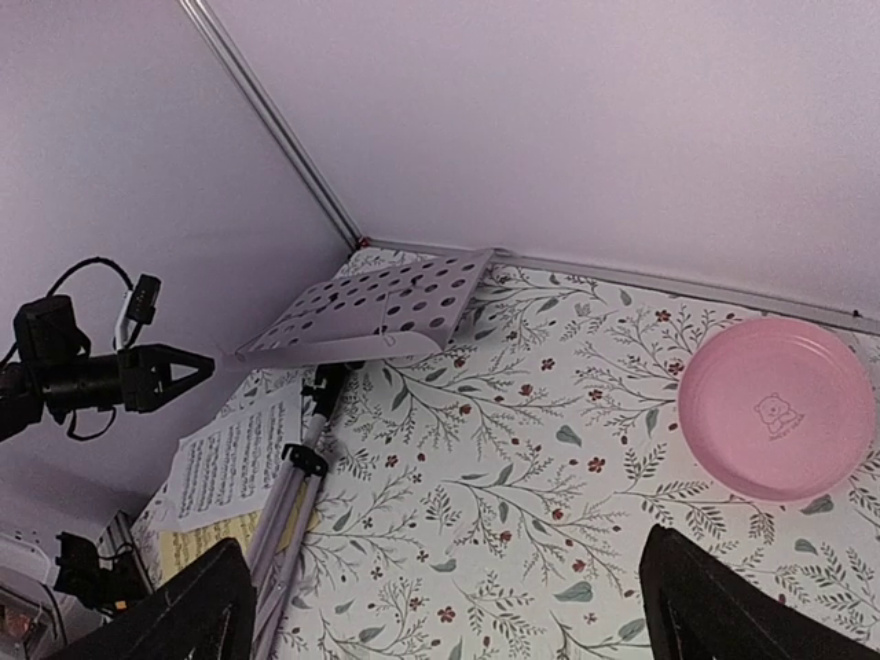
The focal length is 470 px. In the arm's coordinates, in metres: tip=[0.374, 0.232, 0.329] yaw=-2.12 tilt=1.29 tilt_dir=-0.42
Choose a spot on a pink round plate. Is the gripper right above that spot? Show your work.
Pink round plate: at (777, 415)
Spot straight below the gripper: (611, 657)
Error right in the image ≈ 0.199 m
Error up in the image ≈ 0.167 m
Image right, in the arm's axes = (cos(yaw), sin(yaw)) = (cos(-2.12), sin(-2.12)) = (-0.522, -0.853)
Image up, in the arm's axes = (-sin(yaw), cos(yaw)) = (0.853, -0.522)
Move = error right × image right + error up × image up = 0.199 × (-0.522, -0.853) + 0.167 × (0.853, -0.522) = (0.039, -0.257) m
Goal = tip + move = (0.374, 0.232) + (0.039, -0.257) = (0.413, -0.025) m
Length of the move = √(0.039² + (-0.257)²) = 0.260 m
Lined up (within 0.02 m)? 0.260 ≥ 0.02, so no
